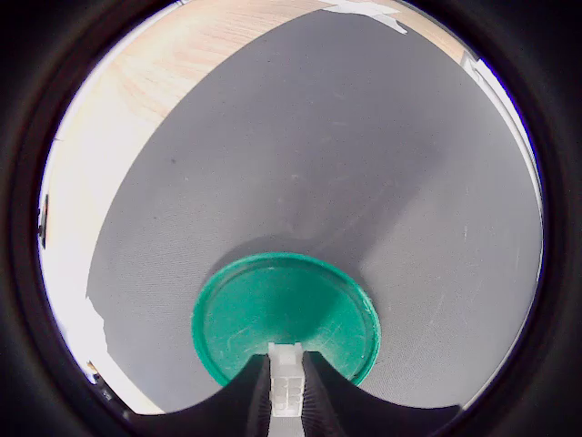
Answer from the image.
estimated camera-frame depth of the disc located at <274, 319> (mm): 105
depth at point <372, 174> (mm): 105
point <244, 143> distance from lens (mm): 111
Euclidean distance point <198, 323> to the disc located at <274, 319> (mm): 37
